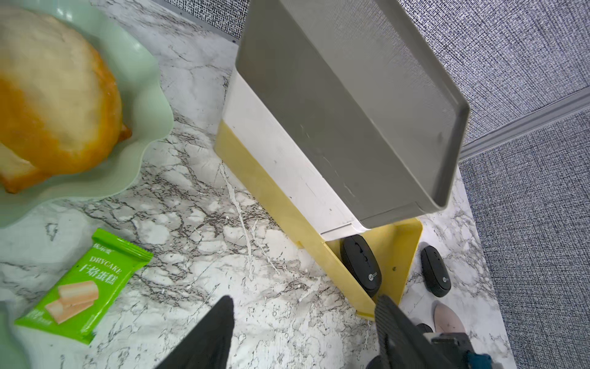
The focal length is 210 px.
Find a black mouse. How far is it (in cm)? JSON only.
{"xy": [437, 279], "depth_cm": 41.6}
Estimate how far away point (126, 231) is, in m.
0.221
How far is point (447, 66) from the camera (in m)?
0.486
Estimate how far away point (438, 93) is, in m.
0.231
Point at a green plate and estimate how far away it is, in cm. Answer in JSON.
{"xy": [148, 118], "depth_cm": 22.8}
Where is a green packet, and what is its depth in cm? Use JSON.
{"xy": [72, 308], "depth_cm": 17.7}
